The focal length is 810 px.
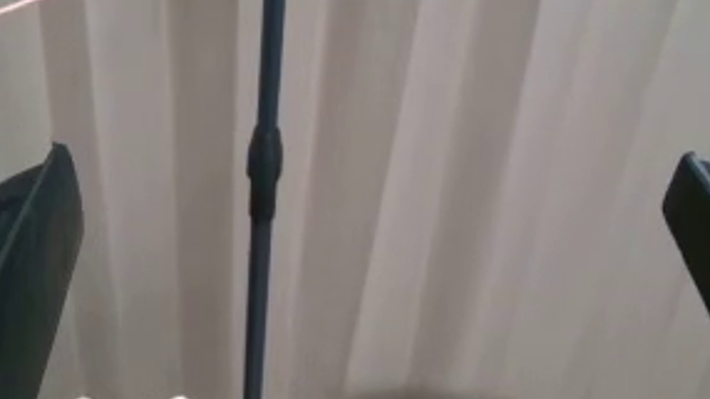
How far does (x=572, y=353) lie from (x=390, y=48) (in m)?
0.687

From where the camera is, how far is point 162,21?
43.47 inches

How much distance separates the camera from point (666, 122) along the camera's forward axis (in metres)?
1.228

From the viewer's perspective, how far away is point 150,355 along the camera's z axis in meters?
1.408

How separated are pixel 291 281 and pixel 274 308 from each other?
64 mm

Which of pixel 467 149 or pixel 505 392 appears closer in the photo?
pixel 467 149

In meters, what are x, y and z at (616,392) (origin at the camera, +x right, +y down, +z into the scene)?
(0.494, 0.369, 1.552)

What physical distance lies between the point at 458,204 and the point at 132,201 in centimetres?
50.2

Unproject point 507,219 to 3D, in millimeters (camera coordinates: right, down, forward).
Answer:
(239, 33, 1298)

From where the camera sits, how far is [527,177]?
1259mm

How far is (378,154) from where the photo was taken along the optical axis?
121.9cm

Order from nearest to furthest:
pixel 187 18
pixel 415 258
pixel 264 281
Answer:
pixel 264 281 → pixel 187 18 → pixel 415 258

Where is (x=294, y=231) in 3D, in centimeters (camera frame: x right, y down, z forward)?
(-10.1, 5.5, 133.3)

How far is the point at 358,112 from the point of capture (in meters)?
1.203

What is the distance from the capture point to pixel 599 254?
1.356 metres

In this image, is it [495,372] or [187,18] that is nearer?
[187,18]

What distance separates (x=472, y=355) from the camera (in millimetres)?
1460

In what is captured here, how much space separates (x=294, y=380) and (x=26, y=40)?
30.80 inches

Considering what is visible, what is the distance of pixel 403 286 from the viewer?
1362 mm

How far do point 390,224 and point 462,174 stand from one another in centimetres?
13.6

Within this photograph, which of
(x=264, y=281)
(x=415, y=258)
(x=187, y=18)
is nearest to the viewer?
(x=264, y=281)

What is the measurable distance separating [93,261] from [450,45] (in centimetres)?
64.1

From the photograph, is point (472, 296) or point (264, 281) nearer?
point (264, 281)
